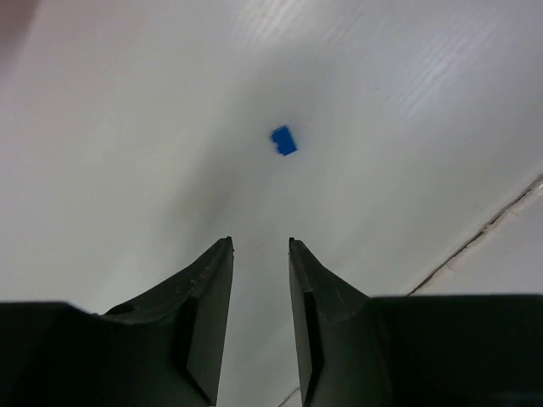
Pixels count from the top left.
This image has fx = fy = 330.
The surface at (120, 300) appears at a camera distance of 26.0 centimeters.
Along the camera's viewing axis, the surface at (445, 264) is 23.9 centimeters out.
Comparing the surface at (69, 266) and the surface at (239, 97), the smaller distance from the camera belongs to the surface at (239, 97).
